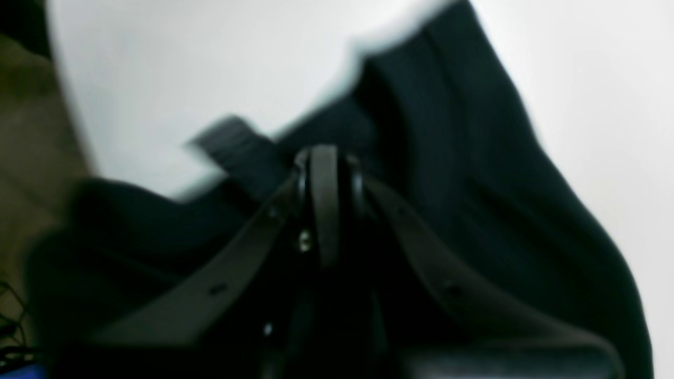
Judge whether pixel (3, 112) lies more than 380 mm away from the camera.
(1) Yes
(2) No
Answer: (1) Yes
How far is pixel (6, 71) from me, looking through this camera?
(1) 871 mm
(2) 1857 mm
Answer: (1) 871 mm
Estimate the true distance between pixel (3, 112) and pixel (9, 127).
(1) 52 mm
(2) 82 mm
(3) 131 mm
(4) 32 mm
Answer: (1) 52 mm
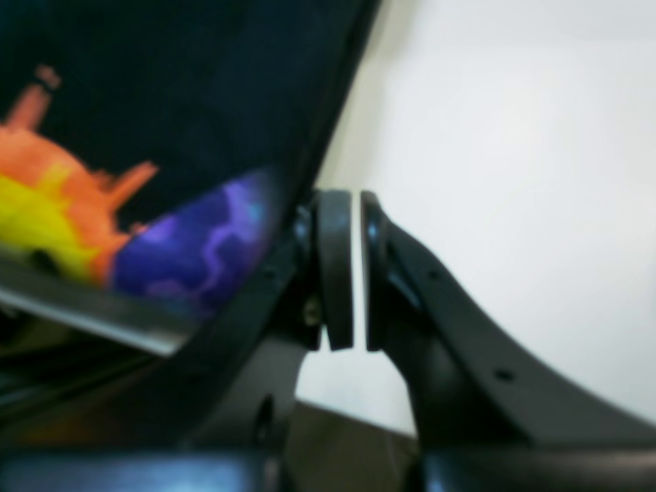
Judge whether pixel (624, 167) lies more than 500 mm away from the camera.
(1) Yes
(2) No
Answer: (2) No
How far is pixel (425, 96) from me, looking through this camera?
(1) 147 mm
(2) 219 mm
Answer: (2) 219 mm
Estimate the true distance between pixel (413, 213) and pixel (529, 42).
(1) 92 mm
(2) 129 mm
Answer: (2) 129 mm
